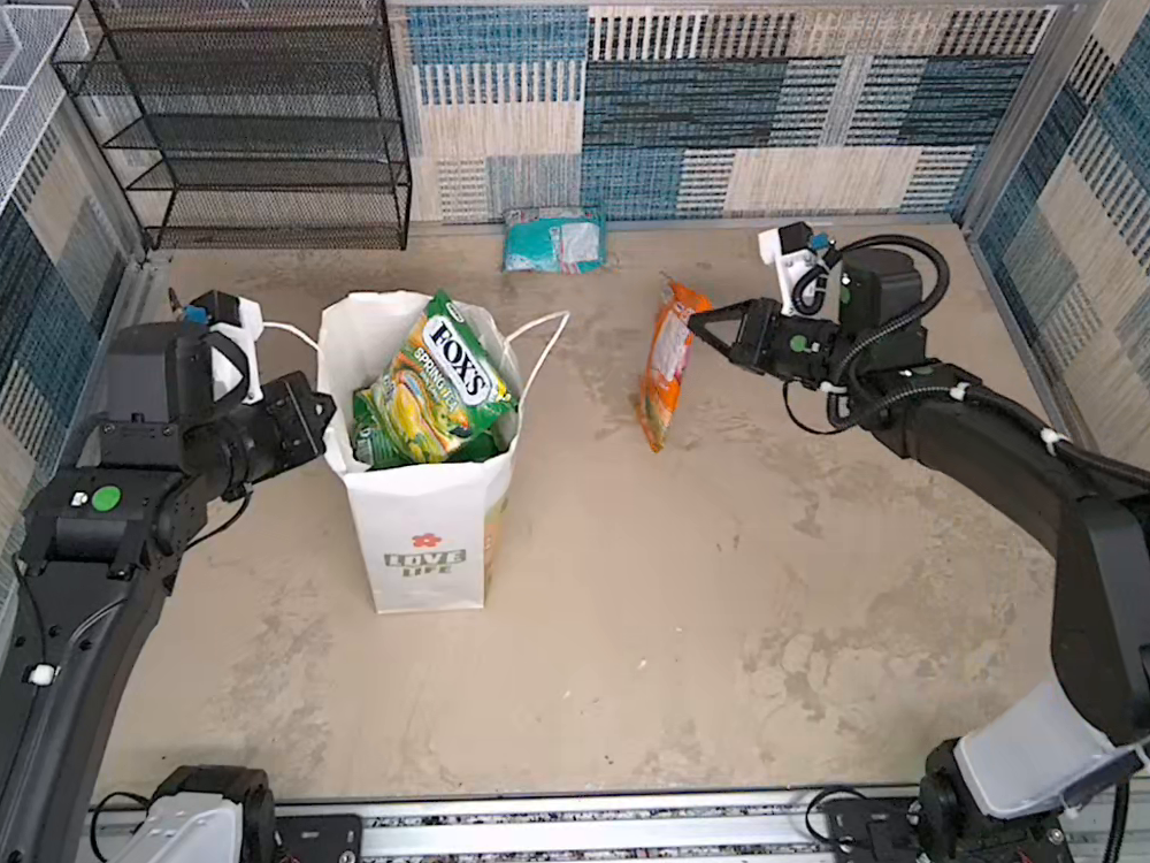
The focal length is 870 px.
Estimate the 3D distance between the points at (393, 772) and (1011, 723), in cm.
51.0
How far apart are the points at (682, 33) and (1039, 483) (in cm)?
69.9
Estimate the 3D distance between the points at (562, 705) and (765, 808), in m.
0.20
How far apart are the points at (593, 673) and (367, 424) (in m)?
0.33
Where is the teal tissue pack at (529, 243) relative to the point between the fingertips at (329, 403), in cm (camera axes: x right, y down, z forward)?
17.5, -17.2, 43.8
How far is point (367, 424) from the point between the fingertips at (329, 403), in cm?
11.8
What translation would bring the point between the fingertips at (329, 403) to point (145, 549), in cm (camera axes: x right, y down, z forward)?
-3.9, 5.1, -27.5
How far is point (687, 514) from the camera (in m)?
0.97
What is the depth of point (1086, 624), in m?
0.49
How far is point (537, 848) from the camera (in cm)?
76.7
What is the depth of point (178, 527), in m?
0.51
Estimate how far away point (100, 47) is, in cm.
95.5
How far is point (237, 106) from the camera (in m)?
1.12
